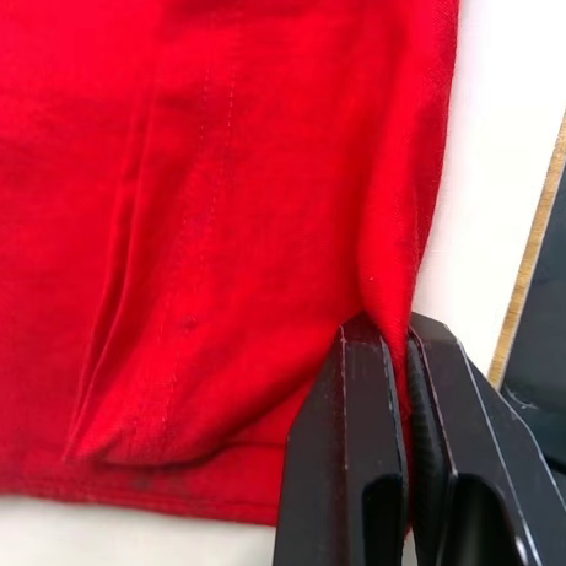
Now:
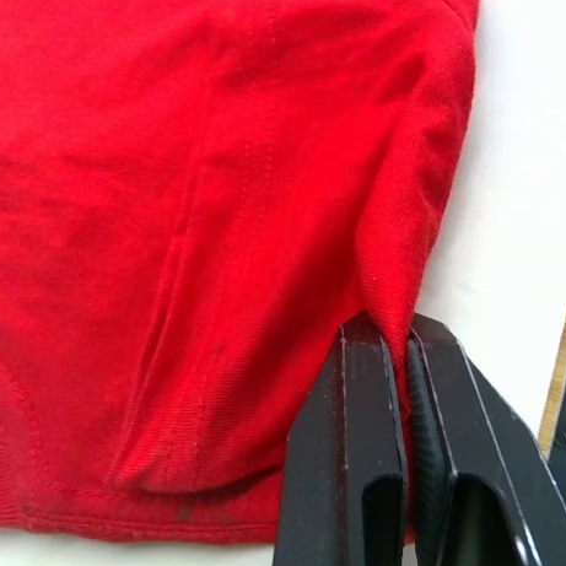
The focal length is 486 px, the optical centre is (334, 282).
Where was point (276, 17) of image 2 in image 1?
out of view
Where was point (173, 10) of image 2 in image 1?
out of view
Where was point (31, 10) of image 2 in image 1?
out of view
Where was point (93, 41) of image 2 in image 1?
out of view
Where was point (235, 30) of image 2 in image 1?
out of view
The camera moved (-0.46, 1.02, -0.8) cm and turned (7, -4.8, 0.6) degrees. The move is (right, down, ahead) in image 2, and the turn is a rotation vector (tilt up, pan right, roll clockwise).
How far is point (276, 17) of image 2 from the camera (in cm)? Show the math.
Match in image 1: out of view, so can't triangulate
Depth by eye ~ 11.5 cm
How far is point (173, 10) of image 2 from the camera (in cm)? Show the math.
Match in image 1: out of view, so can't triangulate
Depth by eye ~ 12.2 cm
